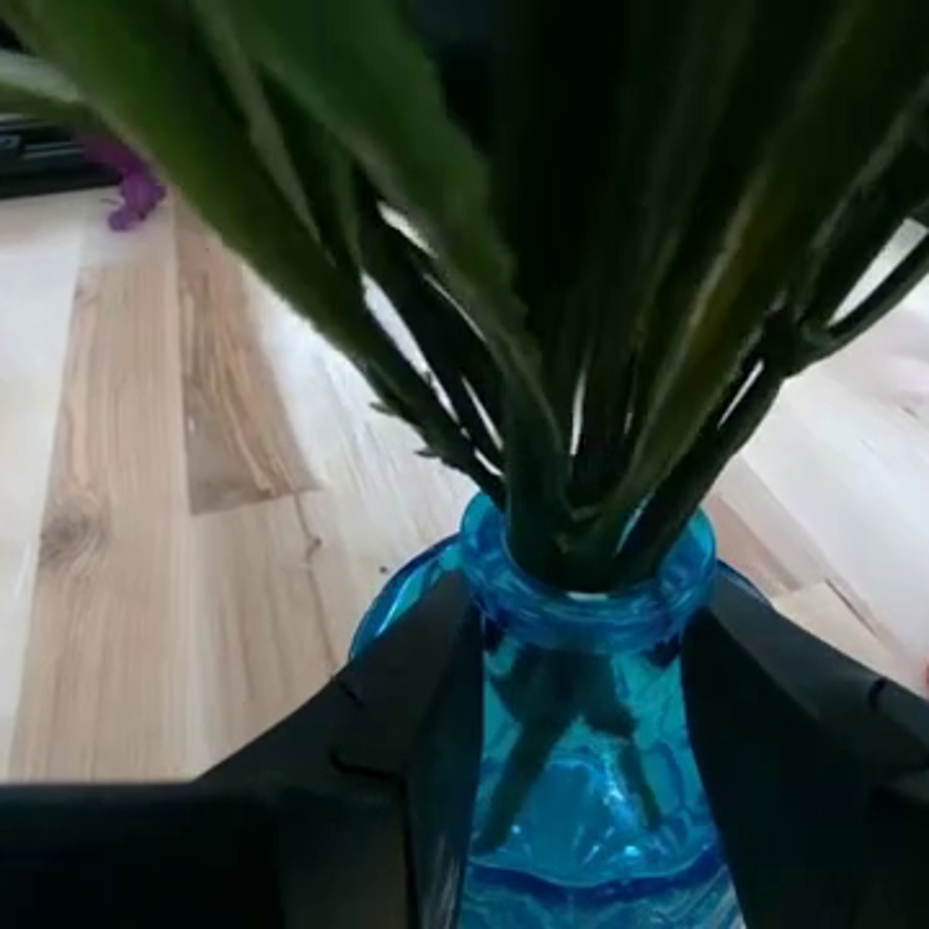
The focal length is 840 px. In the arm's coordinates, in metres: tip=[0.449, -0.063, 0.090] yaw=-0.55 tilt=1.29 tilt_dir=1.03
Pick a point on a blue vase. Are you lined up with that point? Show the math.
Blue vase: pixel (574, 698)
Spot straight below the gripper: below the picture
Gap right in the picture ~ -0.002 m
Gap up in the picture ~ -0.013 m, ignoring height (the point only appears above the landing spot because of the viewpoint)
Picture right, in the arm's axes = (cos(yaw), sin(yaw)) = (cos(-0.55), sin(-0.55)) = (0.853, -0.523)
Picture up, in the arm's axes = (-sin(yaw), cos(yaw)) = (0.523, 0.853)
Move = gap right * picture right + gap up * picture up = -0.002 * (0.853, -0.523) + (-0.013) * (0.523, 0.853) = (-0.009, -0.010) m
Goal = tip + move = (0.449, -0.063) + (-0.009, -0.010) = (0.440, -0.073) m
Distance to move = sqrt((-0.009)**2 + (-0.010)**2) = 0.013 m
Lined up (within 0.02 m)? 0.013 < 0.02, so yes
